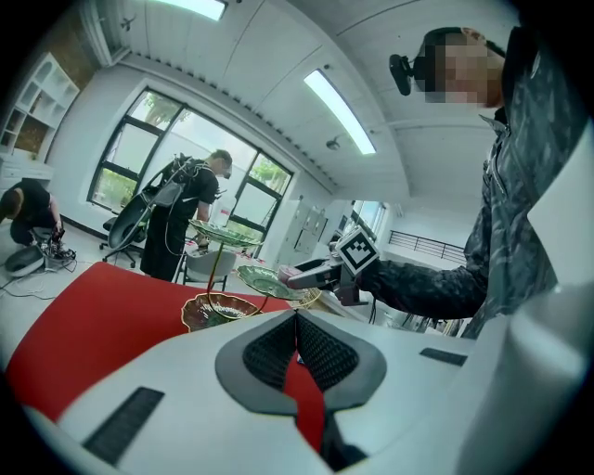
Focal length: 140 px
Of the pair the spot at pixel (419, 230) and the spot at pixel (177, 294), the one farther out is the spot at pixel (419, 230).
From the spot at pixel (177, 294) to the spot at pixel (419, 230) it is 23.1 feet.
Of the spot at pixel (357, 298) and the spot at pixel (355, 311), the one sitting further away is the spot at pixel (355, 311).
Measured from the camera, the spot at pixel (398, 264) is 0.8 feet away.
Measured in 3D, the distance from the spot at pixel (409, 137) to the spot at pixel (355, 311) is 10.7 feet.
